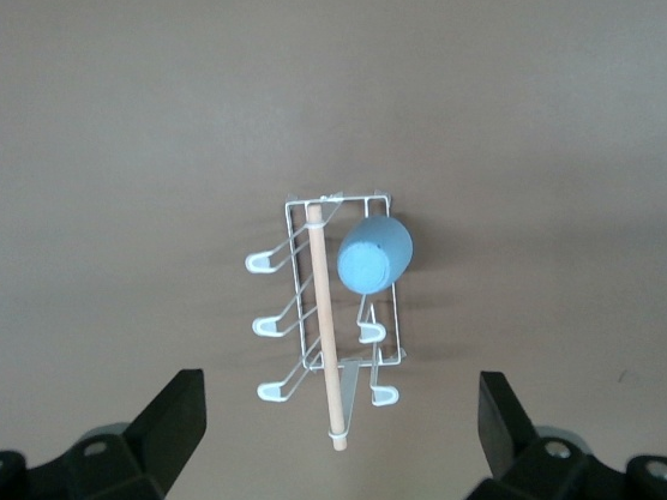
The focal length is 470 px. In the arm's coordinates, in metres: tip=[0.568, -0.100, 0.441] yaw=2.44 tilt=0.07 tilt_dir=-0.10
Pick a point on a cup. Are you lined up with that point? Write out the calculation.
Cup: pixel (373, 254)
Going straight down, the gripper lands at: (378, 249)
Gap right in the picture ~ -0.005 m
Gap up in the picture ~ -0.005 m
Picture right, in the arm's axes = (cos(yaw), sin(yaw)) = (cos(2.44), sin(2.44)) = (-0.764, 0.645)
Picture up, in the arm's axes = (-sin(yaw), cos(yaw)) = (-0.645, -0.764)
Move = gap right * picture right + gap up * picture up = -0.005 * (-0.764, 0.645) + (-0.005) * (-0.645, -0.764) = (0.007, 0.001) m
Target = tip + move = (0.568, -0.100) + (0.007, 0.001) = (0.575, -0.099) m
Distance to move = sqrt(0.007**2 + 0.001**2) = 0.007 m
Lined up (within 0.02 m)? 0.007 < 0.02, so yes
